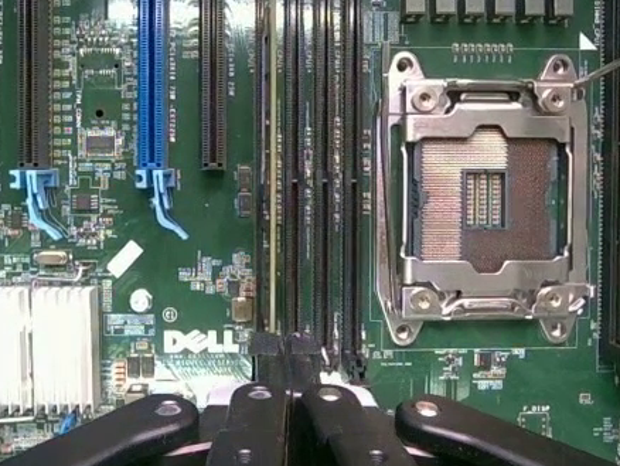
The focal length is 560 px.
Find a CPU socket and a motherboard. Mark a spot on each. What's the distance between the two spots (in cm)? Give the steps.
CPU socket: at (483, 159), depth ≈ 19.4 cm
Motherboard: at (254, 88), depth ≈ 19.5 cm
Offset across the image ≈ 8.4 cm
Depth offset = 19.5 - 19.4 = 0.1 cm
Total distance = √(offset across the image² + depth offset²) = √(8.4² + 0.1²) = 8.4 cm
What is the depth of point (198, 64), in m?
0.194
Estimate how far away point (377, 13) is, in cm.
19.6
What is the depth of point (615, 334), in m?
0.195
